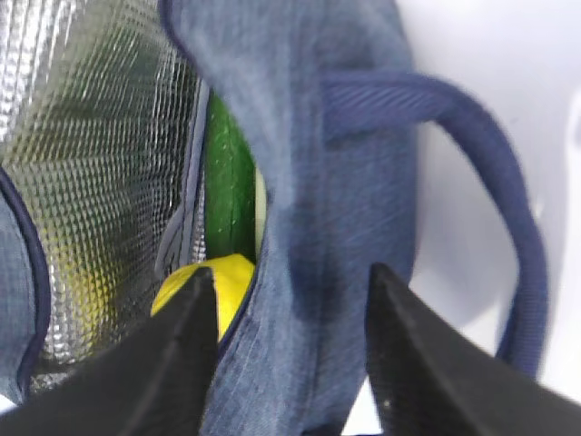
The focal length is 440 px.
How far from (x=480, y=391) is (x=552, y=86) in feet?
0.496

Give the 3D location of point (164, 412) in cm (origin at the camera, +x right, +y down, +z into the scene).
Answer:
(-2.3, 3.8, 8.0)

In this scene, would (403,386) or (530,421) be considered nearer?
(530,421)

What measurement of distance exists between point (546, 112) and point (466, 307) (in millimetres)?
91

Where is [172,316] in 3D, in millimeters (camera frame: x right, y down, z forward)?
(-24, 23, 90)

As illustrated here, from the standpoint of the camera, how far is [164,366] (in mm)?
80

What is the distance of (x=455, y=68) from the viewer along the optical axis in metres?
0.222

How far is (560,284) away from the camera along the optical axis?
0.167 m

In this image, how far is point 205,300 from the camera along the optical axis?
11.1 centimetres

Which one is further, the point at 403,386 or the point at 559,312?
the point at 559,312

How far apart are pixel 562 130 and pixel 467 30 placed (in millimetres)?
74

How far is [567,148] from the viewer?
168 mm

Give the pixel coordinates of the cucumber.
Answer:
[229, 196]

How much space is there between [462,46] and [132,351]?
206 millimetres

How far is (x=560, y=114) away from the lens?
17.2cm

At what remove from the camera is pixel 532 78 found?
0.183 meters

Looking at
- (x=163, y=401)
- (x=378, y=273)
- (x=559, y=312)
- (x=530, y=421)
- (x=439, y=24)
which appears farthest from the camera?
(x=439, y=24)

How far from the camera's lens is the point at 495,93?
0.200 m
